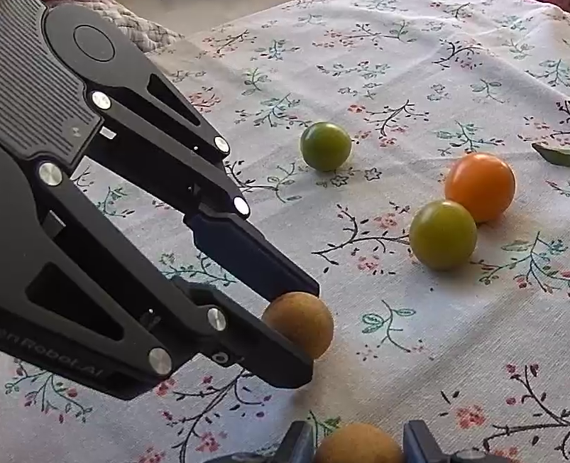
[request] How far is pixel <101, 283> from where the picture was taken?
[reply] About 0.132 meters from the camera.
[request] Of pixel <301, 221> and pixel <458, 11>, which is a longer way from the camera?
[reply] That would be pixel <458, 11>.
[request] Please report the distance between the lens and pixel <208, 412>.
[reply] The depth is 0.181 meters.
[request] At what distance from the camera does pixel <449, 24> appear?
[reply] Roughly 0.409 meters from the viewpoint.
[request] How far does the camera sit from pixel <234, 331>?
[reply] It's about 0.156 meters away.
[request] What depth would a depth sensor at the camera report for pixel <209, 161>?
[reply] Looks like 0.193 meters.
